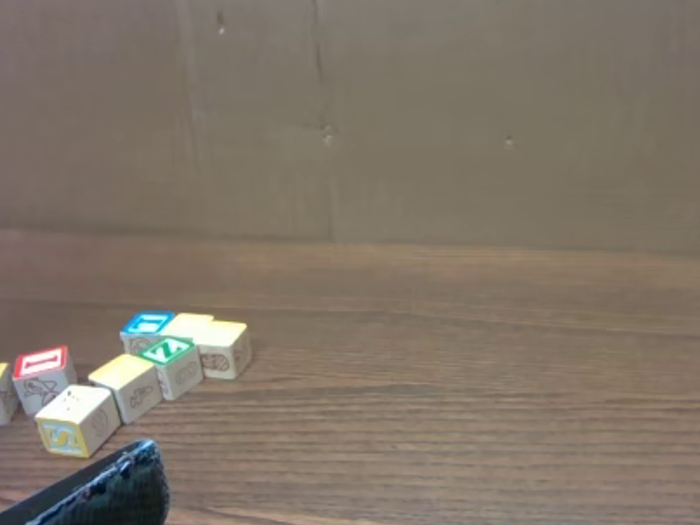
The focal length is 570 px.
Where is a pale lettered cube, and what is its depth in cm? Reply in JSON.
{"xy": [79, 418], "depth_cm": 33.3}
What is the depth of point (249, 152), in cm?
61.1
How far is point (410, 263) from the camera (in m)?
0.594
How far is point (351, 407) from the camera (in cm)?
38.5
